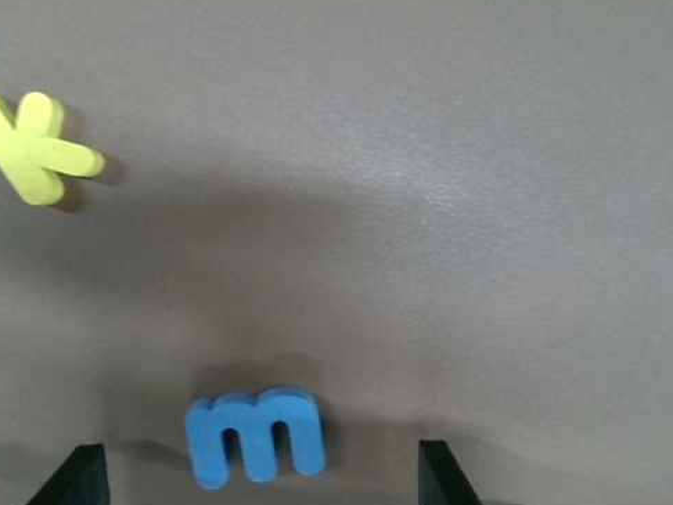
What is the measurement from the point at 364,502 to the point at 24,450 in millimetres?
98

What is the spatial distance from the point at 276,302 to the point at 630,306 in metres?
0.100

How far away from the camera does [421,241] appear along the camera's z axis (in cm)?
14.9

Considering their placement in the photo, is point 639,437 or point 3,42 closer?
point 3,42

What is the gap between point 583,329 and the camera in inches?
6.11

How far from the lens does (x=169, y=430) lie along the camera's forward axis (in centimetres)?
14.6

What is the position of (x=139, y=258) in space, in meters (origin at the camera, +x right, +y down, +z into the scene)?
(-0.054, 0.002, 0.142)

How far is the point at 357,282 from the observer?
14.8 cm

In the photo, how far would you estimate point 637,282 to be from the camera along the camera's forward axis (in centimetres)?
15.6

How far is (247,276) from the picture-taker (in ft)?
0.477

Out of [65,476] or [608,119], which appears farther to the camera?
[608,119]

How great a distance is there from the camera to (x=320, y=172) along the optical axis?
0.145 m

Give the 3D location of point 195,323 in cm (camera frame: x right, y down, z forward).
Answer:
(-3.9, 1.9, 14.5)

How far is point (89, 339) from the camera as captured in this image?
5.60 inches

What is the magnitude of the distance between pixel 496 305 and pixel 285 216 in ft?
0.208

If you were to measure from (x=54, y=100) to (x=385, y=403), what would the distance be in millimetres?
120

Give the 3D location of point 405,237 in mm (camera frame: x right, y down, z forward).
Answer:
(18, -4, 149)

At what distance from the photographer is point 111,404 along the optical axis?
0.472 ft

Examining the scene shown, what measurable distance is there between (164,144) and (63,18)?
41mm

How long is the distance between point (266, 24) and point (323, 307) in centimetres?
7.7
